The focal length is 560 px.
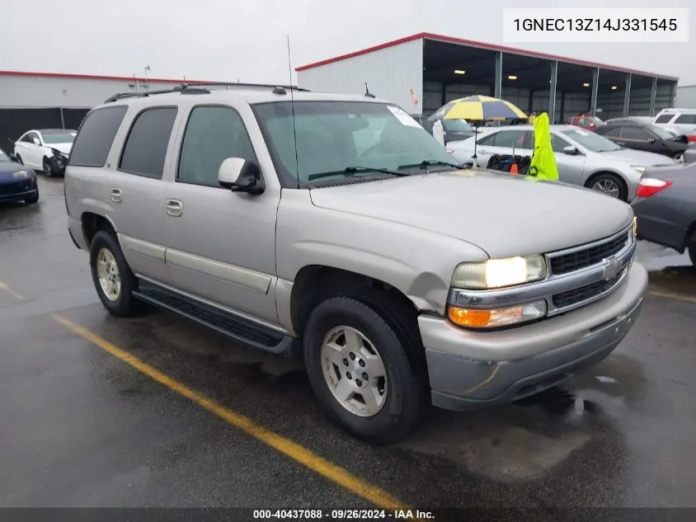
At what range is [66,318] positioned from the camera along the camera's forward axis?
5334 mm

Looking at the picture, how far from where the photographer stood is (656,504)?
2599 mm

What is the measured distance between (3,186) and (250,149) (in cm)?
1067

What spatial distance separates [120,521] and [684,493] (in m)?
2.64

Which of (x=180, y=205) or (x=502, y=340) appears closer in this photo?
(x=502, y=340)

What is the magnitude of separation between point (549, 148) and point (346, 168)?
271 inches

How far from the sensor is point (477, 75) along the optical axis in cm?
3976

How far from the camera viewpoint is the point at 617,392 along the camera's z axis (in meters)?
3.65

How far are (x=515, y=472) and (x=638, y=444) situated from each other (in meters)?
0.76

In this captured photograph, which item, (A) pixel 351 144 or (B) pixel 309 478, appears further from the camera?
(A) pixel 351 144

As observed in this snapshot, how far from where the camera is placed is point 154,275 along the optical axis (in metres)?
4.49

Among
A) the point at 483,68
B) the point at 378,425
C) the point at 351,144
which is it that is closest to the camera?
the point at 378,425

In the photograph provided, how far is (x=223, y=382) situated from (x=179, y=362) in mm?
548

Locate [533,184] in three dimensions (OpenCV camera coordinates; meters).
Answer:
(1.18, -0.49, 3.57)

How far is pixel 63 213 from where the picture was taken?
38.3ft

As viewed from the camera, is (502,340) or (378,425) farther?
(378,425)

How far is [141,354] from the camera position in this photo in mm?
4468

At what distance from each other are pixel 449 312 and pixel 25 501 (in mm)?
2243

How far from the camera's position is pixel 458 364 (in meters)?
2.54

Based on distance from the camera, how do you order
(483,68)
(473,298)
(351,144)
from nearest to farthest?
(473,298), (351,144), (483,68)

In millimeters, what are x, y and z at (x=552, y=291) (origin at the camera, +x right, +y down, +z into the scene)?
(964, 144, 2653)

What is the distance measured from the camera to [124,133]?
189 inches

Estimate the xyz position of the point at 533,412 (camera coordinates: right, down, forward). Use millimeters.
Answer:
(1134, 925, 3425)
